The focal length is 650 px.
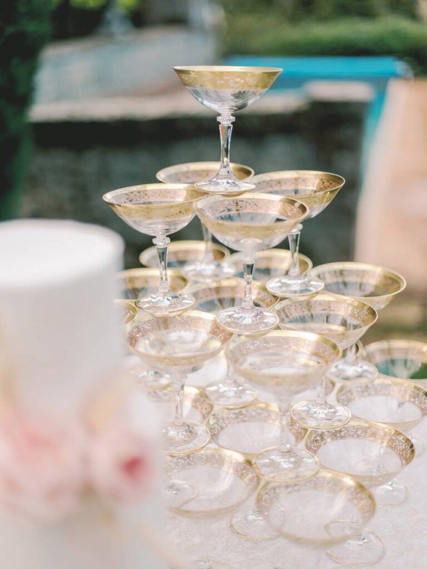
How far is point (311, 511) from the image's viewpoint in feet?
2.50

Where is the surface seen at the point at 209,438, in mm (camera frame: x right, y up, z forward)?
(-6, -211, 888)

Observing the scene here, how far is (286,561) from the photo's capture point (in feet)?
2.78

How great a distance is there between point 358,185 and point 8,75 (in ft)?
5.33

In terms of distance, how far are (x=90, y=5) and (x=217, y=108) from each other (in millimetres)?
6633

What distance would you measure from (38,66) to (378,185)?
125 inches

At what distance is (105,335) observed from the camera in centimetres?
53

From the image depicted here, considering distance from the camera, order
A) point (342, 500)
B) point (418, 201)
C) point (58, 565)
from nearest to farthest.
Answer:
1. point (58, 565)
2. point (342, 500)
3. point (418, 201)

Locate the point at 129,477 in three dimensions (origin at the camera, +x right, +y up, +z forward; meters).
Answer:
(-0.07, -0.15, 0.51)

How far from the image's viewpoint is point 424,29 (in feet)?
28.2

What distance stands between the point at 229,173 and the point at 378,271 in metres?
0.30

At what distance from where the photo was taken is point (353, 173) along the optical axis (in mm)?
3068

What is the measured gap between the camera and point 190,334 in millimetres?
935

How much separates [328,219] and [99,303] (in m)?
2.66

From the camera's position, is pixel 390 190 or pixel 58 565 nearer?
pixel 58 565

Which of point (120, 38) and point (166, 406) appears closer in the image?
point (166, 406)

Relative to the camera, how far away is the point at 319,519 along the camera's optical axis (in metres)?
0.75

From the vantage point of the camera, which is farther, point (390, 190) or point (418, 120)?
point (418, 120)

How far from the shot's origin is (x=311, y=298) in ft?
3.34

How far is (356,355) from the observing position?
1029 millimetres

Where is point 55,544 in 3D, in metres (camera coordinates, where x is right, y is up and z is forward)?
(-0.13, -0.21, 0.54)

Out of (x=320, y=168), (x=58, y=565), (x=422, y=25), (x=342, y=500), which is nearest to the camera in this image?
(x=58, y=565)

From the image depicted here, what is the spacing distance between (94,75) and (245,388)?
20.0ft
